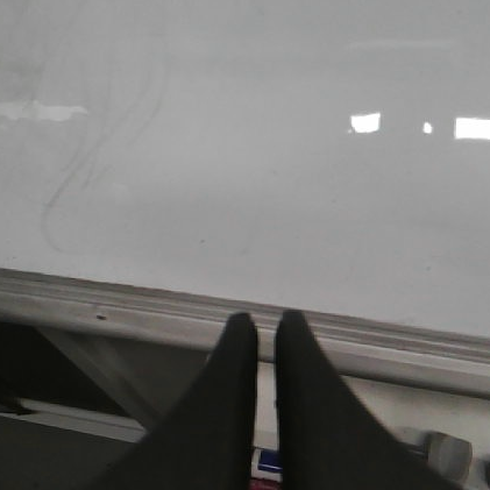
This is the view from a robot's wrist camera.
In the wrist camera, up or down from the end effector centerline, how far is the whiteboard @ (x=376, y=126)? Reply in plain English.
From the hand camera's perspective, the whiteboard is offset from the gripper centerline by 2.9 cm up.

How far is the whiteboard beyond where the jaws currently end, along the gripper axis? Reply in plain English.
Along the gripper's pointing direction, the whiteboard lies ahead of the fingertips by 7.6 cm.

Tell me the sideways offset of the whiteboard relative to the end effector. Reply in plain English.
The sideways correction needed to align the end effector with the whiteboard is 3.4 cm to the right.

